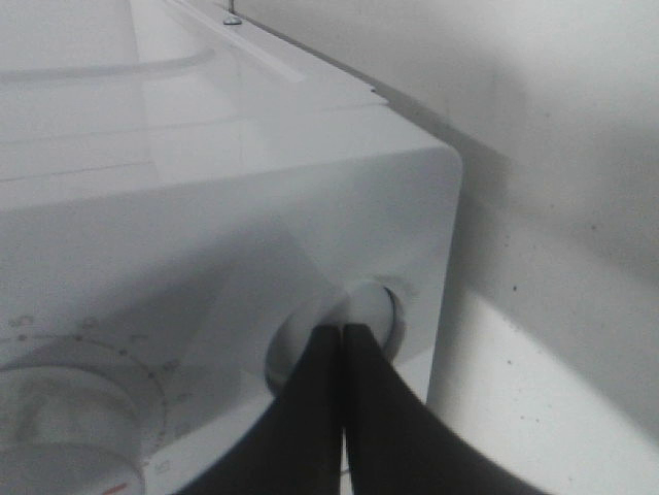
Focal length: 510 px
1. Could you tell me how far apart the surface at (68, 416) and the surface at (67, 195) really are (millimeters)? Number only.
34
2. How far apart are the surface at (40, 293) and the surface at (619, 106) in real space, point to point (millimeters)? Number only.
105
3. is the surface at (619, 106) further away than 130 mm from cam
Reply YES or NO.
NO
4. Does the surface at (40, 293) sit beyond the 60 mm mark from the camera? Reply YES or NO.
YES
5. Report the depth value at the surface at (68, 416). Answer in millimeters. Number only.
81
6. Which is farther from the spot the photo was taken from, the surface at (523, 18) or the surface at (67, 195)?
surface at (523, 18)
